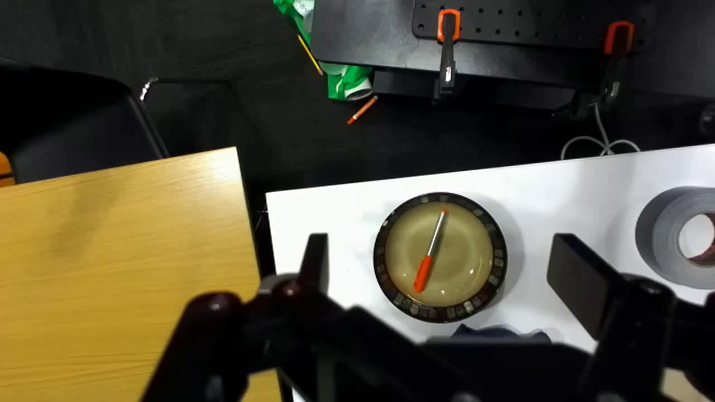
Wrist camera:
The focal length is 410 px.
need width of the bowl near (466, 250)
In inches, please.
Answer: 7.8
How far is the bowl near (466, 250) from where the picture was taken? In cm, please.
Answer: 66.0
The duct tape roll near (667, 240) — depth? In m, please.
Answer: 0.582
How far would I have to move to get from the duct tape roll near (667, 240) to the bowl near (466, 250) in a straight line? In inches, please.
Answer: 10.9
